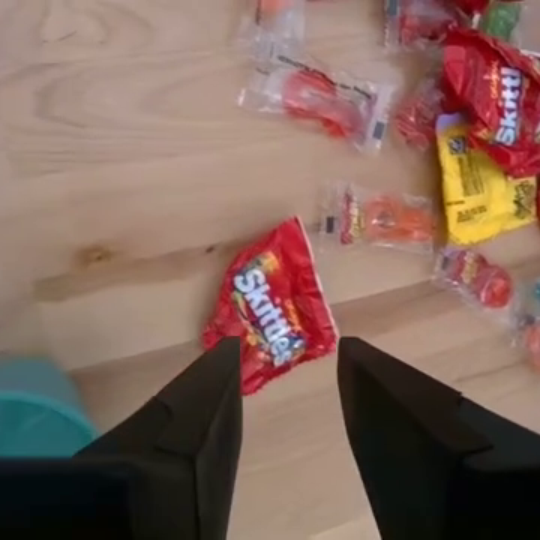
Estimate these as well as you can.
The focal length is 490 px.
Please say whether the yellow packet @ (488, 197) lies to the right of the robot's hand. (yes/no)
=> Yes.
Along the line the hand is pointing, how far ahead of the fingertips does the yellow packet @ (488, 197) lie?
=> 17.7 cm.
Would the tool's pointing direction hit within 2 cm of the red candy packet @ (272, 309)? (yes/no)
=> No.
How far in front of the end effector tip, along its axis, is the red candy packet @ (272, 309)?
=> 13.5 cm.
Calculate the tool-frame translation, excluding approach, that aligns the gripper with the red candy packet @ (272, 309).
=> Right 0.4 cm and down 4.8 cm.
